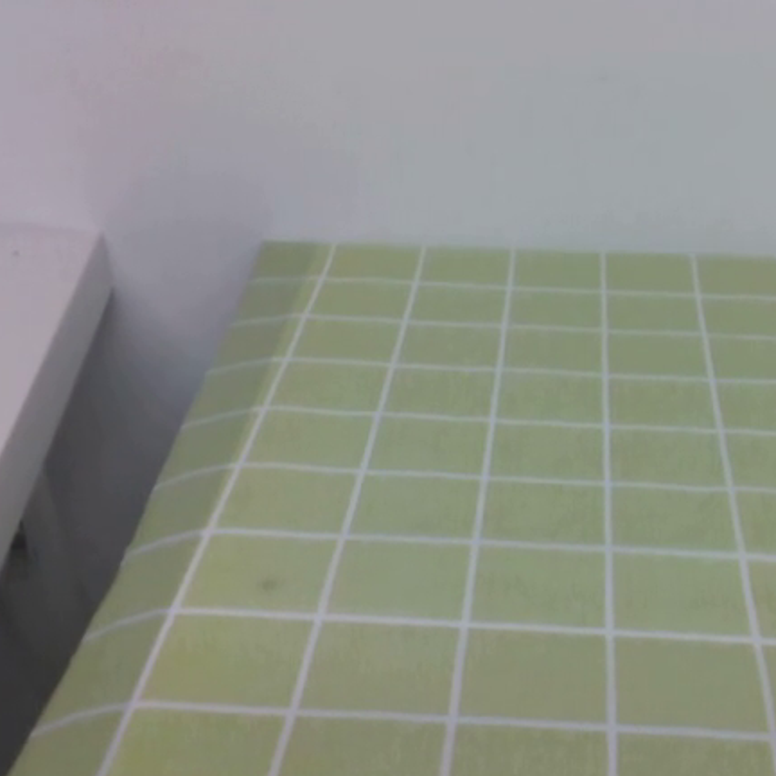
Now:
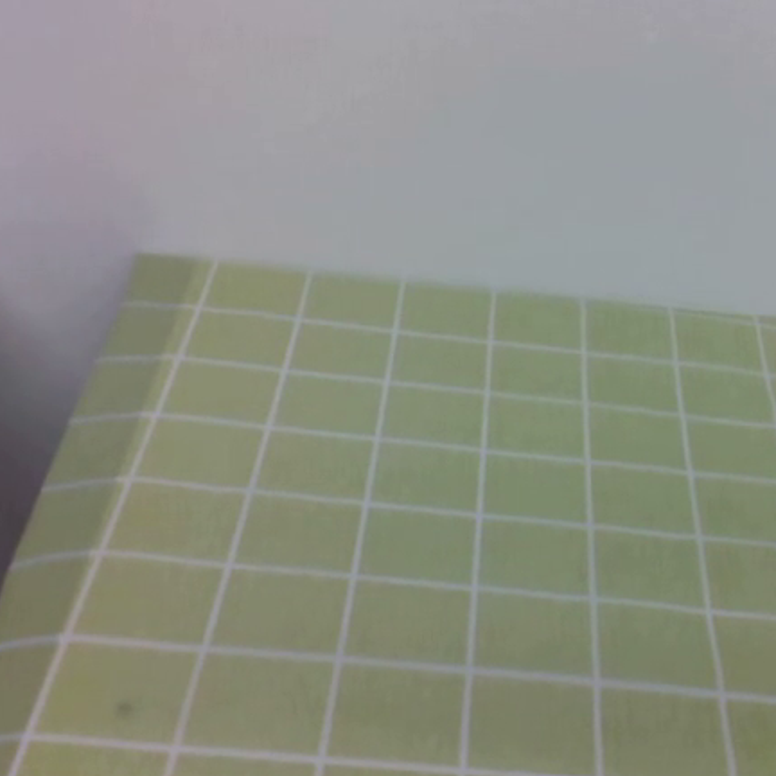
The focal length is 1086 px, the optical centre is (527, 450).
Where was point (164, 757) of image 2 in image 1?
[309, 623]
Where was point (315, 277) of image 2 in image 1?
[428, 251]
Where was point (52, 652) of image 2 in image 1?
[196, 544]
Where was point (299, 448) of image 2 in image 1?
[422, 380]
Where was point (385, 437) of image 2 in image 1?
[505, 369]
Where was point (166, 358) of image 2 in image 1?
[291, 318]
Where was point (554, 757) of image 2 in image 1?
[705, 619]
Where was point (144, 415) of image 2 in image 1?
[273, 362]
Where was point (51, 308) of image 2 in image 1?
[182, 307]
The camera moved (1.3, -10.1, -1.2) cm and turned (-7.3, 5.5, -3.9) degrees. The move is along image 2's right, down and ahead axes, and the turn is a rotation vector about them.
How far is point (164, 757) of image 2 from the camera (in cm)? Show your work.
In image 1: (309, 623)
Lens distortion: small
Corrected for the turn = (309, 623) rotated by (7.3, -5.5, 3.9) degrees = (194, 467)
Parallax in y = 467 − 757 = -290 px
Pixels from centre = 467 − 450 = 17 px
Depth = (focal length × move down − pixels from centre × move ahead) / parallax = (1086 × (-10.1) − 17 × (-1.2)) / (-290) = (-10968.6 − (-20.4)) / (-290) = -10948.2 / (-290) = 37.8 cm
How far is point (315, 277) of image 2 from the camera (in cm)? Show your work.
In image 1: (428, 251)
Lens distortion: small
Corrected for the turn = (428, 251) rotated by (7.3, -5.5, 3.9) degrees = (336, 90)
Parallax in y = 90 − 277 = -187 px
Pixels from centre = 90 − 450 = -360 px
Depth = (focal length × move down − pixels from centre × move ahead) / parallax = (1086 × (-10.1) − (-360) × (-1.2)) / (-187) = (-10968.6 − 432) / (-187) = -11400.6 / (-187) = 61.0 cm
